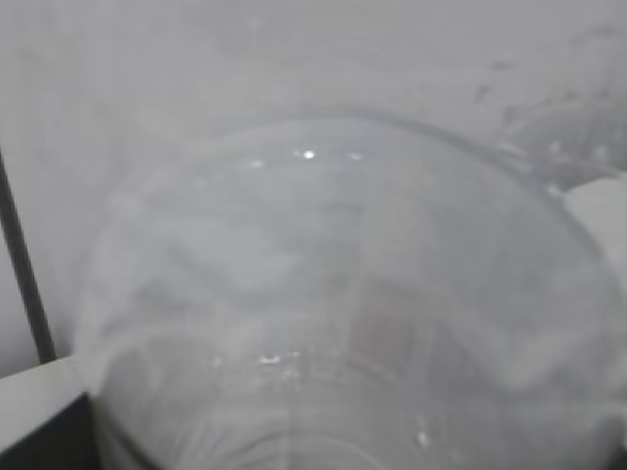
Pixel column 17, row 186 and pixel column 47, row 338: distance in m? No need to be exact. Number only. 0.08
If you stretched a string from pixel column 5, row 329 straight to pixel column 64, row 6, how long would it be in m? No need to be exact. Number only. 0.15
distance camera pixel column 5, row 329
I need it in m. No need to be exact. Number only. 0.28
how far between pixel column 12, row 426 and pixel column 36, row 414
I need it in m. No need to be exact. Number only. 0.01
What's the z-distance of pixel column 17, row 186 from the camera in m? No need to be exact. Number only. 0.25
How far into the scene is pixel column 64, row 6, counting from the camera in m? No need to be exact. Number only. 0.22
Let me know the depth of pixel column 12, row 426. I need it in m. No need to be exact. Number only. 0.25
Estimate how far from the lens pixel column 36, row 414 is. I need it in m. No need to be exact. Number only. 0.26
